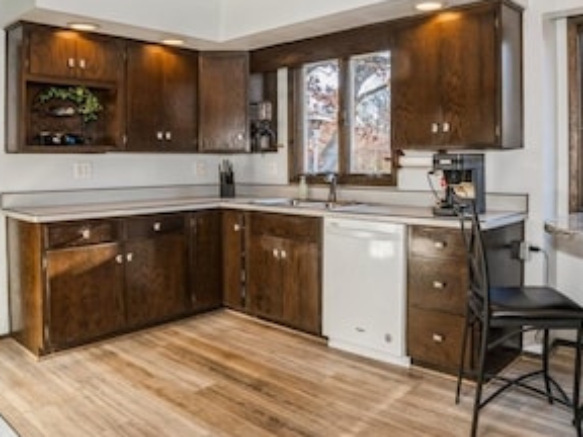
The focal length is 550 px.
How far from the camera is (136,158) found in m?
4.54

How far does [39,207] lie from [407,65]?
2723 mm

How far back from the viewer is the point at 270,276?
4032 mm

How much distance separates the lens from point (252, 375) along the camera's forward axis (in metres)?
3.25

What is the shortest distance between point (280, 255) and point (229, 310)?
2.53 ft

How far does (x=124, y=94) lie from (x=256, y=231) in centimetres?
142

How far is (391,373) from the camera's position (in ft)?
10.6

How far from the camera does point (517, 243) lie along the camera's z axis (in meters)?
3.33

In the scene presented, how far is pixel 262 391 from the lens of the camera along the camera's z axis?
304 centimetres

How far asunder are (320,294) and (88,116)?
2.20 meters

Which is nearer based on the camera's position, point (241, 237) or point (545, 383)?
point (545, 383)

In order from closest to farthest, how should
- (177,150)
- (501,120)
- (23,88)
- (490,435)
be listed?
(490,435)
(501,120)
(23,88)
(177,150)

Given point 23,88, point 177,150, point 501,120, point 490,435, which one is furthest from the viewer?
point 177,150

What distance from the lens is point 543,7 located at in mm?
3166

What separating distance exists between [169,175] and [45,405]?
2.24 metres

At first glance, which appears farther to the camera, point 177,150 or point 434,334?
point 177,150

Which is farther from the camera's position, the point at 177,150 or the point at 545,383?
the point at 177,150

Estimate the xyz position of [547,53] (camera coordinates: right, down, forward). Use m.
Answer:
(1.62, -1.05, 3.27)

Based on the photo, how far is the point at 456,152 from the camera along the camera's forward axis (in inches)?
141

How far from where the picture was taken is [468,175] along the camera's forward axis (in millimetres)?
3261

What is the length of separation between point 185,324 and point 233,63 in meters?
2.11

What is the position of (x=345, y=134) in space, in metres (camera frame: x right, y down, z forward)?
(0.43, -0.67, 4.18)

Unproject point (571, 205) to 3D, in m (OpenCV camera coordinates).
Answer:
(1.81, -0.09, 3.42)
